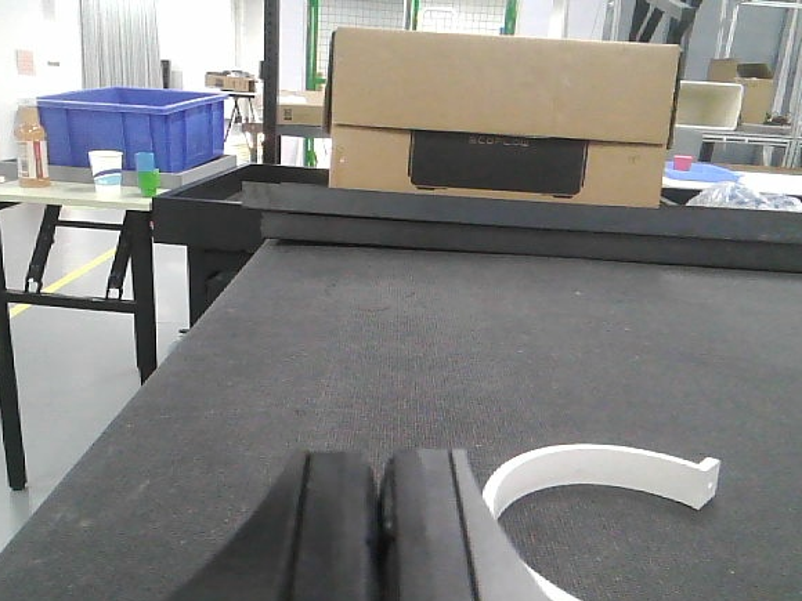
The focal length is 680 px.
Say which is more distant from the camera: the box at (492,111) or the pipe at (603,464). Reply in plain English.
In terms of distance to the camera, between the box at (492,111) and the pipe at (603,464) the larger belongs to the box.
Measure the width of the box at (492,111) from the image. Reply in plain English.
For the box at (492,111), the width is 21.2 cm.
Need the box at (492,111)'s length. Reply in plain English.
Measured end to end, the box at (492,111) is approximately 47.2 cm.
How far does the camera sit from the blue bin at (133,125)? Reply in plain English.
From where the picture was taken, the blue bin at (133,125) is about 150.8 cm away.
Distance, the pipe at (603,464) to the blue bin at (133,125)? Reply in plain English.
The pipe at (603,464) and the blue bin at (133,125) are 135.8 cm apart.
